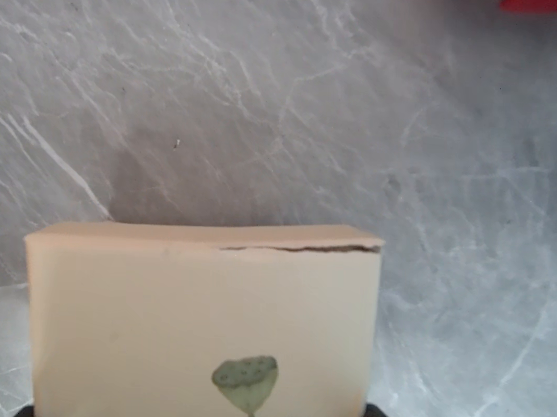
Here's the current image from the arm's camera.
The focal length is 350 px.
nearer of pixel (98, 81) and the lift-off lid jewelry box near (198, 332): the lift-off lid jewelry box near (198, 332)
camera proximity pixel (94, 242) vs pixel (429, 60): pixel (94, 242)
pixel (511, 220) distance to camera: 15.9 cm
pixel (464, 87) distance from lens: 15.0 cm
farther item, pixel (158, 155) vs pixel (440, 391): pixel (440, 391)
